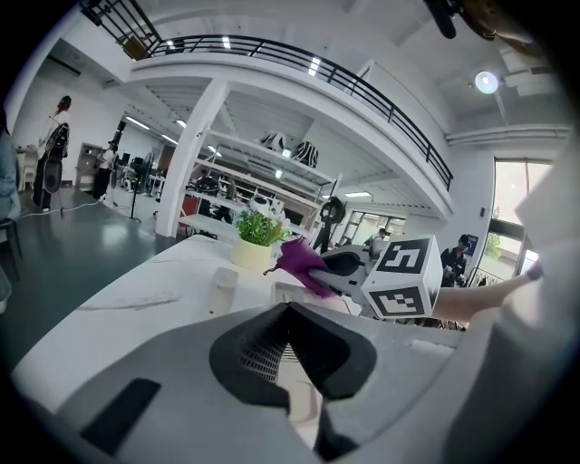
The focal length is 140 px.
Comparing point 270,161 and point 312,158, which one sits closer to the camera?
point 312,158

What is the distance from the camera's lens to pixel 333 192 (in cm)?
176.1

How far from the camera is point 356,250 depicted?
219 millimetres

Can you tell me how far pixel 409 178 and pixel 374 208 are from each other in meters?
2.53

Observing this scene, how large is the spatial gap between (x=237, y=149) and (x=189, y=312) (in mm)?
2430

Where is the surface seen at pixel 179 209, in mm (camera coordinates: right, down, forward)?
(-1528, -335, 1642)

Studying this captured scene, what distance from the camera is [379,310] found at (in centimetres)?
13.5

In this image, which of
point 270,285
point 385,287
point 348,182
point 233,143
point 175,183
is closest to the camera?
point 385,287

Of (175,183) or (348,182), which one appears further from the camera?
(348,182)

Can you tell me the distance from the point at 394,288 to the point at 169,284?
13.71 inches

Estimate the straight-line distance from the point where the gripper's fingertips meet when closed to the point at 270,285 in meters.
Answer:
0.26

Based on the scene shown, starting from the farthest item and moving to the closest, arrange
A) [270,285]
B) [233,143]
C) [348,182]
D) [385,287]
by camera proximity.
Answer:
[348,182] > [233,143] > [270,285] > [385,287]

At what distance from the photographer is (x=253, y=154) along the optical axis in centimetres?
192.6

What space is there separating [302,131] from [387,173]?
6.510ft

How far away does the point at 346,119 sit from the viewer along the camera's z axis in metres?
1.44

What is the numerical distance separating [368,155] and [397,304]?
2.98 meters

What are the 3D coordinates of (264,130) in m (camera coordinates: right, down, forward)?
(-0.557, -2.474, 2.827)

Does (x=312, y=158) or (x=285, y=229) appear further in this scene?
(x=312, y=158)

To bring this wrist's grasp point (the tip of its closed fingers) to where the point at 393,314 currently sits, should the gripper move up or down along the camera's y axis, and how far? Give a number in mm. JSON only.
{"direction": "down", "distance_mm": 46}

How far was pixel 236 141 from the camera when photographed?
4.928ft

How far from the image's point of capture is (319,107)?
137.5 centimetres

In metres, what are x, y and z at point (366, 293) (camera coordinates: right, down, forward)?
(0.088, 0.066, 0.132)

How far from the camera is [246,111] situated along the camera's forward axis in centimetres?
218.9

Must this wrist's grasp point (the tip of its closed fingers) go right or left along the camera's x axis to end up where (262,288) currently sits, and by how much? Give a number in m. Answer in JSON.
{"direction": "left", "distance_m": 0.070}

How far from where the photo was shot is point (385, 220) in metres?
3.88

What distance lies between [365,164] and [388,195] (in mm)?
1432

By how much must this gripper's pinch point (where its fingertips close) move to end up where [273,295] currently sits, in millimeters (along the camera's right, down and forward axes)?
(-31, 51, 106)
